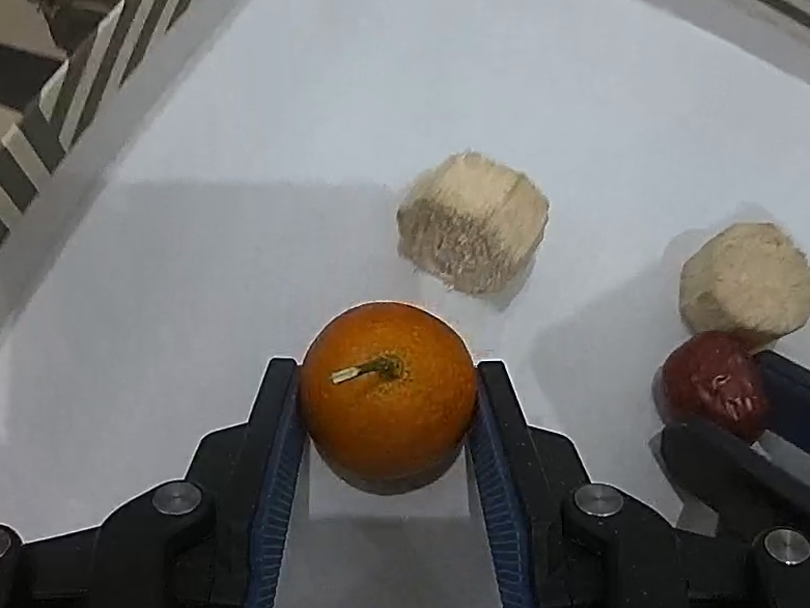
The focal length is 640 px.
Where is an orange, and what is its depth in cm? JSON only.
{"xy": [388, 407], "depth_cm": 10.0}
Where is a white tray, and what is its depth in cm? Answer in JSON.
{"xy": [144, 42], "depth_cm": 14.2}
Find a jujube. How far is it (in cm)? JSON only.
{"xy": [715, 389], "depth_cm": 11.8}
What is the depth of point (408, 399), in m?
0.101
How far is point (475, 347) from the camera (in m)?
0.137
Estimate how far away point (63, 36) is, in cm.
113.2
